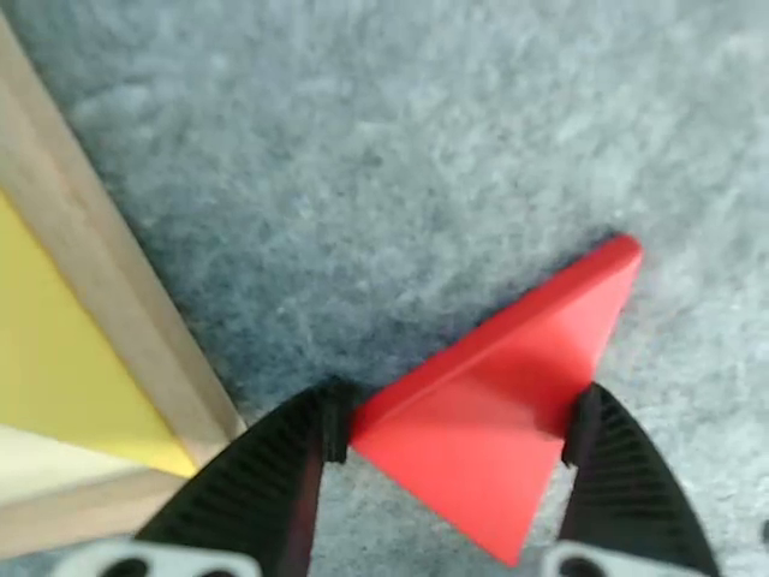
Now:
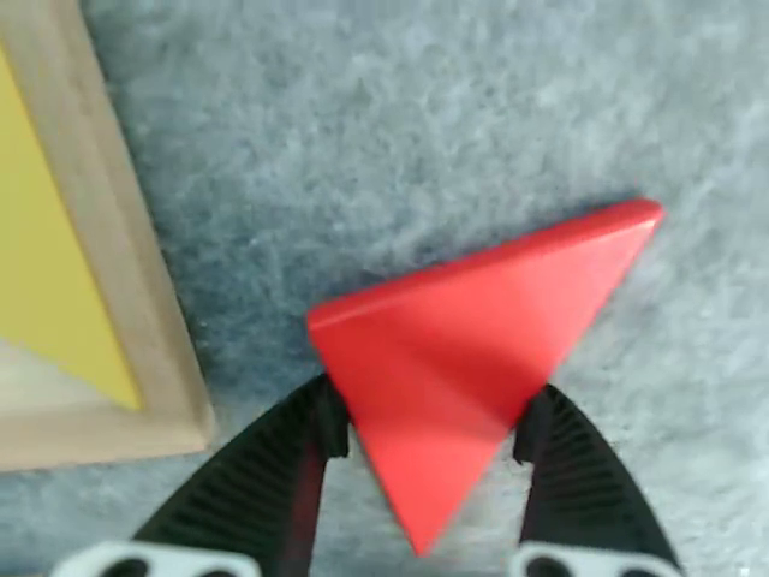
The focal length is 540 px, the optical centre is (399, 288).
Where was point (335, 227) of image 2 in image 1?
[359, 284]
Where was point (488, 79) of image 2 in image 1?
[502, 124]
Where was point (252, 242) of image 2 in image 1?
[279, 310]
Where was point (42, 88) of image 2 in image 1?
[41, 209]
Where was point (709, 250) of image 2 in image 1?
[737, 254]
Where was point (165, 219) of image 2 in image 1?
[185, 297]
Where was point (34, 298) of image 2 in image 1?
[75, 397]
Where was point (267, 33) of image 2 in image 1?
[263, 110]
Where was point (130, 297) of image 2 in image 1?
[169, 382]
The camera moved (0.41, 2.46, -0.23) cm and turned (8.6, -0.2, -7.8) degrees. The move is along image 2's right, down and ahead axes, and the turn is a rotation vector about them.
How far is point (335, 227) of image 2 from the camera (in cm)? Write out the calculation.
Match in image 1: (359, 284)
Lens distortion: small
Corrected for the turn = (359, 284) rotated by (-8.6, 0.2, 7.8) degrees = (356, 360)
Parallax in y = 360 - 227 = 133 px
Pixels from centre = 360 - 288 = 72 px
Depth = (focal length · move down - pixels from centre · move ahead) / parallax = (540 · 2.46 - 72 · (-0.23)) / 133 = (1328.4 - (-16.56)) / 133 = 1344.96 / 133 = 10.1 cm
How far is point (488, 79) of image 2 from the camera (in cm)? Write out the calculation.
Match in image 1: (502, 124)
Lens distortion: small
Corrected for the turn = (502, 124) rotated by (-8.6, 0.2, 7.8) degrees = (516, 224)
Parallax in y = 224 - 79 = 145 px
Pixels from centre = 224 - 288 = -64 px
Depth = (focal length · move down - pixels from centre · move ahead) / parallax = (540 · 2.46 - (-64) · (-0.23)) / 145 = (1328.4 - 14.72) / 145 = 1313.68 / 145 = 9.1 cm
